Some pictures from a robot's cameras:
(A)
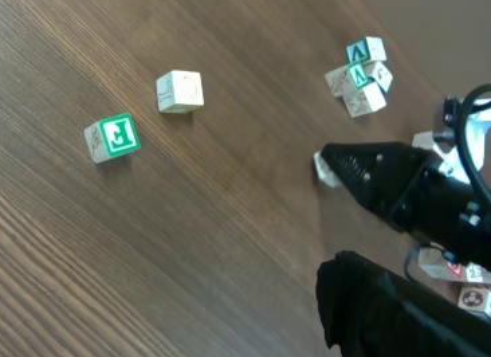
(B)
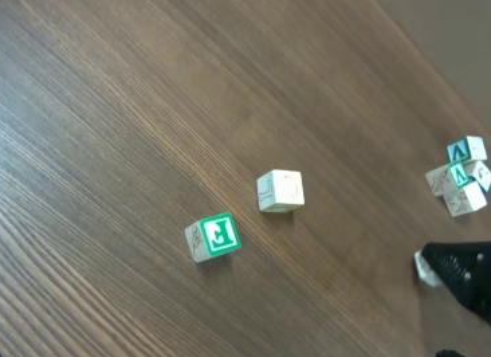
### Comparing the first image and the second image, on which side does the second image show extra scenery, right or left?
left

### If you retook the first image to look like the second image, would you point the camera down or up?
up

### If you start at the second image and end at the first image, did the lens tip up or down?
down

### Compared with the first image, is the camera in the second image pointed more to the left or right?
left

